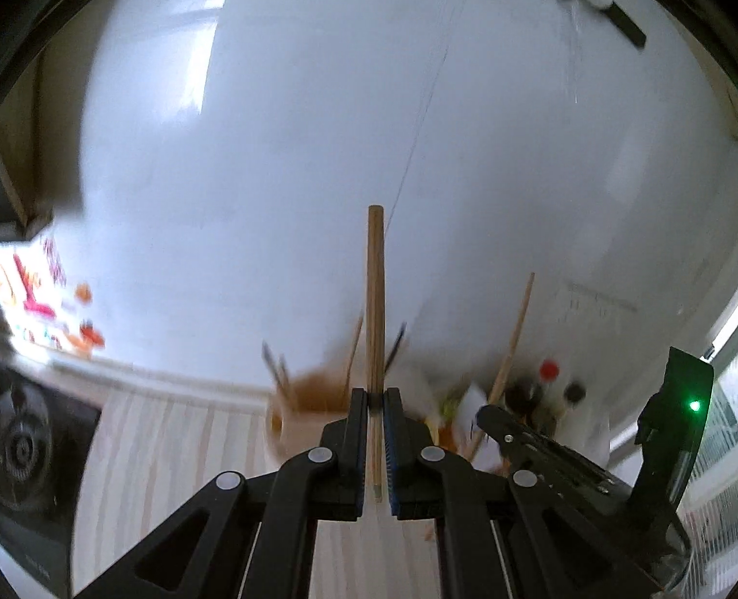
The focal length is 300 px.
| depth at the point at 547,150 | 25.7 cm |
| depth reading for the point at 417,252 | 32.3 cm |
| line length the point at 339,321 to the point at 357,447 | 29.0 cm |
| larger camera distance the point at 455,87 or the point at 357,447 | the point at 455,87 |
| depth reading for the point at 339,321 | 36.9 cm |
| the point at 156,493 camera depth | 27.9 cm |
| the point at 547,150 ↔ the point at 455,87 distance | 12.7 cm |
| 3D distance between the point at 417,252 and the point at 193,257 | 24.7 cm |
